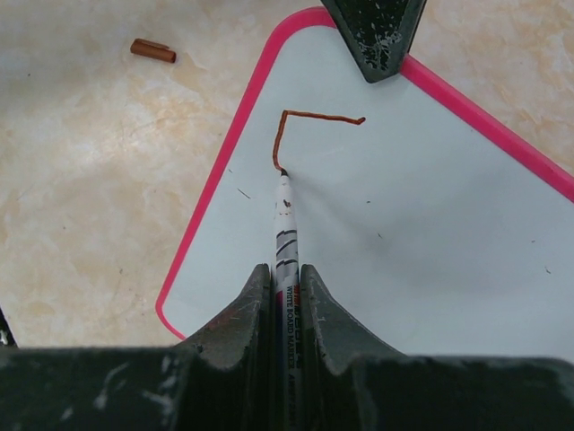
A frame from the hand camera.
Query: the depth at the marker @ (285, 206)? Reply in plain English.
Result: Somewhere near 15.8 cm.
Query: the depth at the brown-red stroke @ (314, 115)? Reply in plain English.
Result: Somewhere near 16.3 cm.
Query: the depth at the surface at (191, 291)? Reply in plain English.
Result: Somewhere near 27.7 cm.
Query: the depth at the surface at (5, 230)? Reply in plain English.
Result: Somewhere near 35.8 cm.
Query: the depth at the surface at (341, 206)? Reply in plain English.
Result: Somewhere near 18.3 cm.
Query: the depth at the surface at (366, 234)? Reply in plain English.
Result: Somewhere near 18.6 cm.
